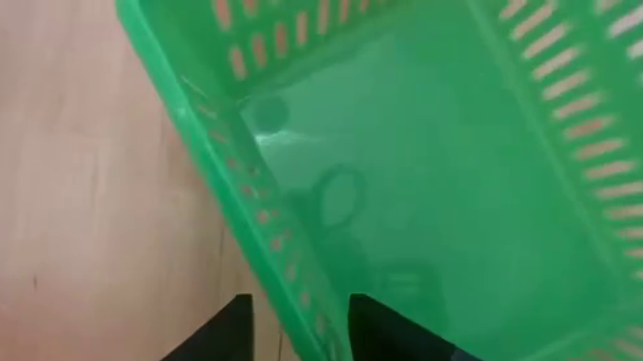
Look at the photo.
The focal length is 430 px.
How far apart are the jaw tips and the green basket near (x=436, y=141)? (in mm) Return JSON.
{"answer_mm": 69}
